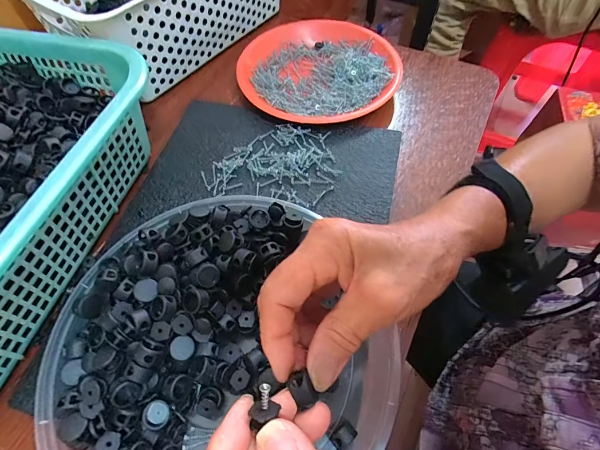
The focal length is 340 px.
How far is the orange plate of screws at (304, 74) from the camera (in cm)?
41.5
